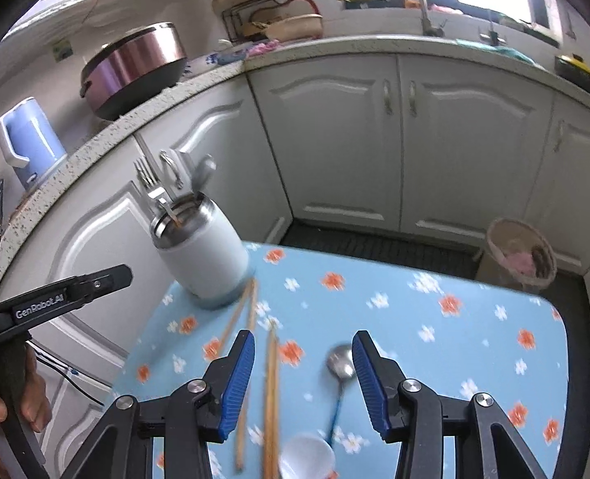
Depth comparison of the spot at (292,420) and the spot at (257,322): the farther is the spot at (257,322).
From the viewpoint of this photo, the spot at (503,317) is 7.8 in away.
The camera's distance to the spot at (397,104) is greater than its distance to the spot at (279,262) by 9.3 in.
The spot at (196,334) has a depth from the camera of 10.9 in.
The distance from the camera to the spot at (364,229) comes out to 38.1 in.
